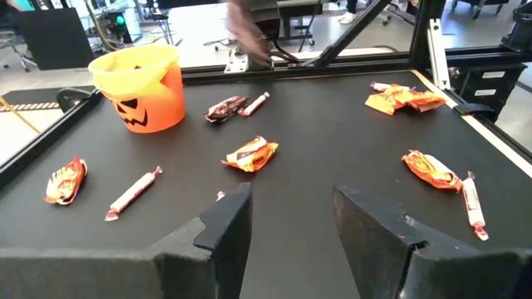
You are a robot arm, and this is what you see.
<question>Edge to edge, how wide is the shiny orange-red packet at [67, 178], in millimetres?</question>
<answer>Approx. 42 millimetres</answer>
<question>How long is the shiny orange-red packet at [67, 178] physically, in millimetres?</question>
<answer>Approx. 73 millimetres</answer>
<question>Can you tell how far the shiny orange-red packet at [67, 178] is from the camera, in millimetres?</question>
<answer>Approx. 357 millimetres</answer>
